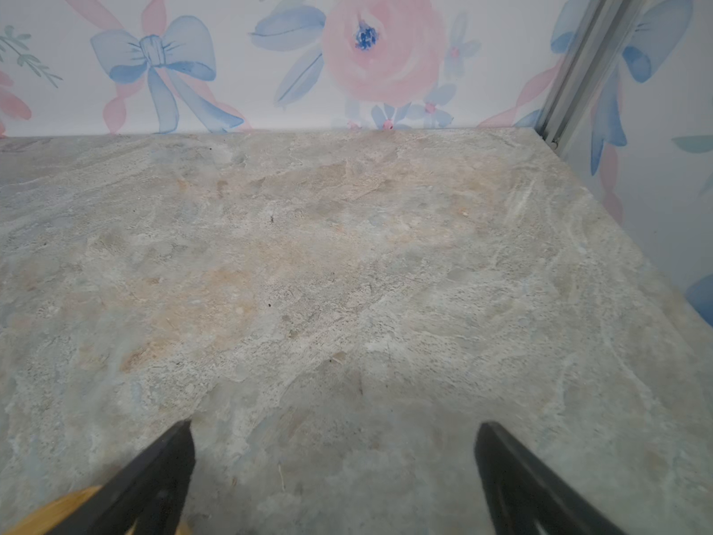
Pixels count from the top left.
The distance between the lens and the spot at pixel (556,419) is 0.175 m.
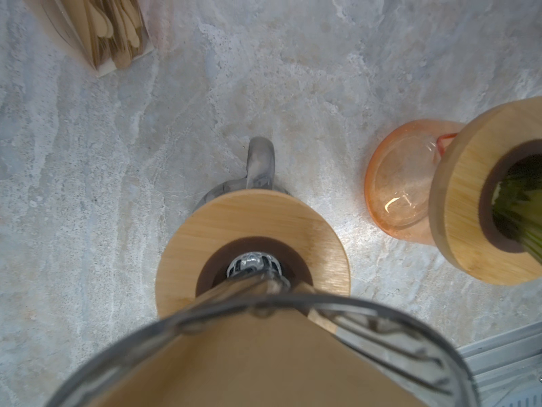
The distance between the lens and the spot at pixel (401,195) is 0.225 m.
